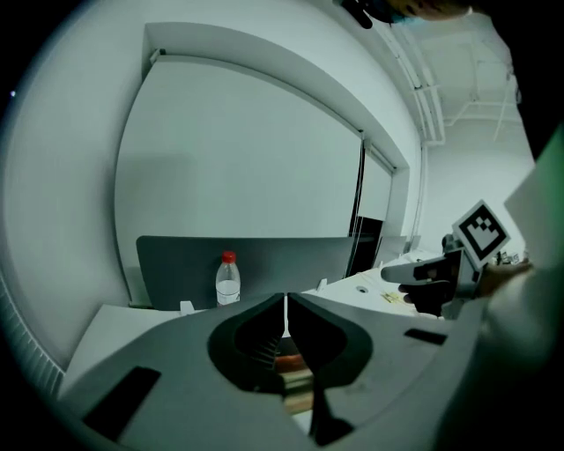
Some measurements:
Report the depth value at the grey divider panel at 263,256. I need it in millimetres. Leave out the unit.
398

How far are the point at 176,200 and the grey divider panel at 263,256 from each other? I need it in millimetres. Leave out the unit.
371

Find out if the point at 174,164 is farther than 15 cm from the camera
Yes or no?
Yes

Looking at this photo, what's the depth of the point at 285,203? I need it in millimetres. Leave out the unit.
610

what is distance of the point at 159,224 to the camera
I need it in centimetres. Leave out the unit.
37.9

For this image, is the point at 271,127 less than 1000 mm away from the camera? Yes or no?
Yes

